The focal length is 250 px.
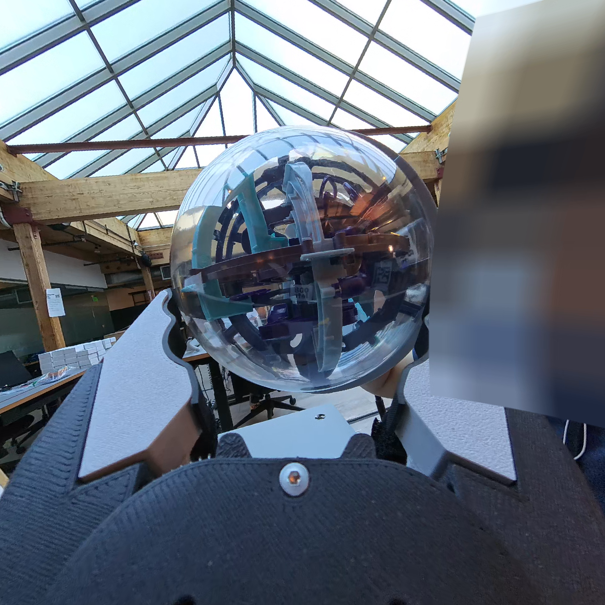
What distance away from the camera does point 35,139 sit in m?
4.032

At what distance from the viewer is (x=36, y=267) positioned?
146.66 inches

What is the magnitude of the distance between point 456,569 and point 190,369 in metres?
0.074

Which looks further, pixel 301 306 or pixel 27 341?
pixel 27 341

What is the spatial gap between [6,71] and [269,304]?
545.6 cm

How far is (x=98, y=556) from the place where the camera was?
0.135 ft

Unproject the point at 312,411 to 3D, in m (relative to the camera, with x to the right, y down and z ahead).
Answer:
(0.034, 0.361, 0.845)

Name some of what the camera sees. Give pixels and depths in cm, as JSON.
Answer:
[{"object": "maze ball", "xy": [301, 258], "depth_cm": 10.1}]

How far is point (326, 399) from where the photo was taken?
2.574 meters

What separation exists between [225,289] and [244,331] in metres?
0.021

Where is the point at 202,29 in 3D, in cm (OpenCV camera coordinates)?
(-172.2, -469.1, 435.6)

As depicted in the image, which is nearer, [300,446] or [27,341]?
[300,446]

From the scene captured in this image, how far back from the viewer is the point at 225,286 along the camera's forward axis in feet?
0.352

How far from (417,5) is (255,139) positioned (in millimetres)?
5746

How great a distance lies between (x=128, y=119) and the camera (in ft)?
15.923

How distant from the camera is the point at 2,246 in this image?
472.1cm

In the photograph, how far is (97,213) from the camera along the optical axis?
390.0 centimetres
